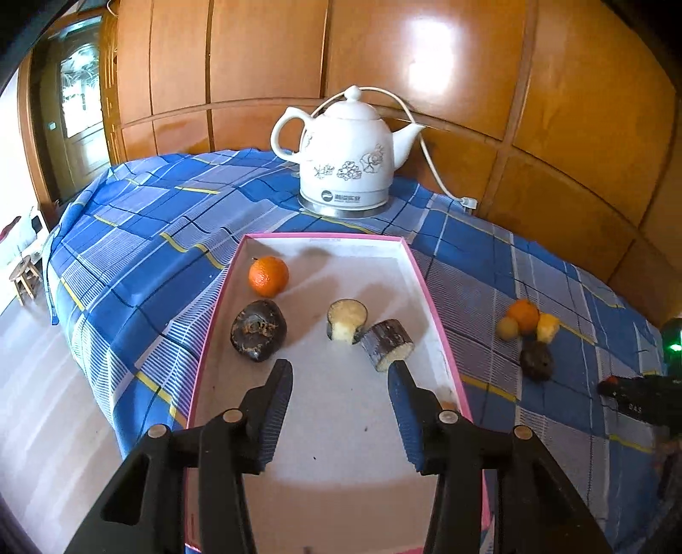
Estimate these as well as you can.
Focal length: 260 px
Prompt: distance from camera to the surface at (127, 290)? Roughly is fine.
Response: 9 inches

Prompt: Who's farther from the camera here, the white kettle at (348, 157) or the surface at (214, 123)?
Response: the surface at (214, 123)

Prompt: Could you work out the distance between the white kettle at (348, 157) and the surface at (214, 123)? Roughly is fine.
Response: 22 inches

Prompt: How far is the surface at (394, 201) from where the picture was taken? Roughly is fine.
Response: 17 inches

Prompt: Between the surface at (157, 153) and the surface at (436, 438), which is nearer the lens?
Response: the surface at (436, 438)

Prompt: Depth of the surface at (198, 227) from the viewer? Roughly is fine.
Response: 13 inches

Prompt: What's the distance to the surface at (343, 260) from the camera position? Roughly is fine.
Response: 12 inches

